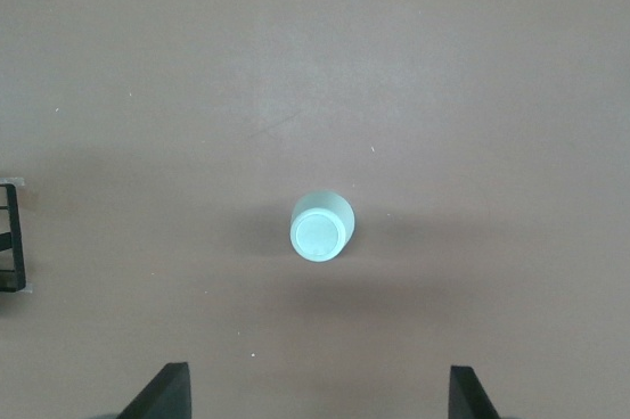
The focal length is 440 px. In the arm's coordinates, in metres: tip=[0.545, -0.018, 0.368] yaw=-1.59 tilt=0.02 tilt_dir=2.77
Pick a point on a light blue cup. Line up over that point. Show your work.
Light blue cup: pixel (321, 222)
Spot straight below the gripper: (342, 237)
Error right in the picture ≈ -0.020 m
Error up in the picture ≈ 0.016 m
Picture right, in the arm's axes = (cos(yaw), sin(yaw)) = (cos(-1.59), sin(-1.59)) = (-0.019, -1.000)
Picture up, in the arm's axes = (-sin(yaw), cos(yaw)) = (1.000, -0.019)
Move = error right × picture right + error up × picture up = -0.020 × (-0.019, -1.000) + 0.016 × (1.000, -0.019) = (0.016, 0.020) m
New position = tip + move = (0.545, -0.018) + (0.016, 0.020) = (0.561, 0.002) m
Length of the move = √(0.016² + 0.020²) = 0.026 m
Lined up before moving (within 0.02 m)? 0.026 ≥ 0.02, so no
